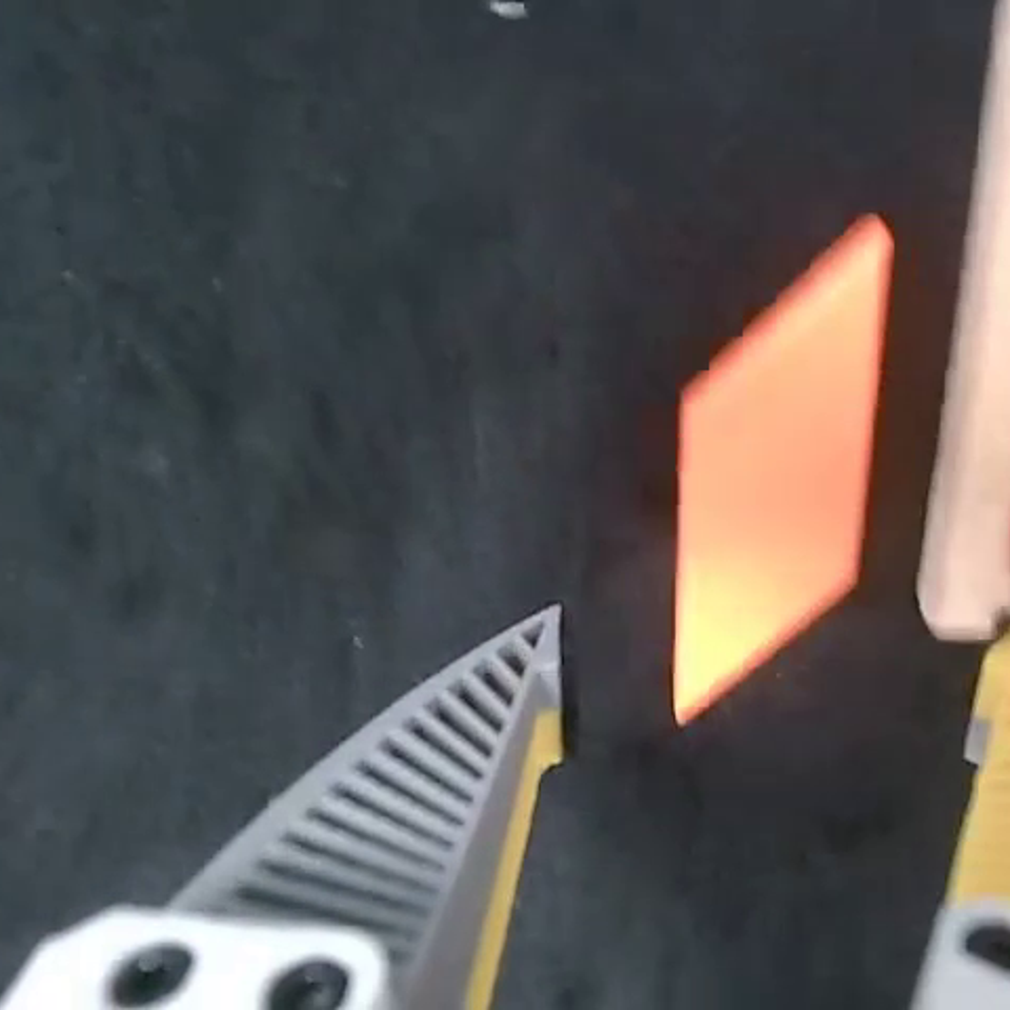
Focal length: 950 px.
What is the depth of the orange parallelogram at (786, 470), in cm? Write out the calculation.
Real span ≈ 2.7 cm
Opposite edges: (680, 460), (869, 479)
Apparent span = √((869 - 680)² + (479 - 460)²) = 190 px
Depth = focal length × real span / apparent span = 950 × 2.7 / 190 = 13.5 cm
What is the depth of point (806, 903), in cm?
16.6
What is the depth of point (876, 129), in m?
0.12
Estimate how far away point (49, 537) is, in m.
0.14
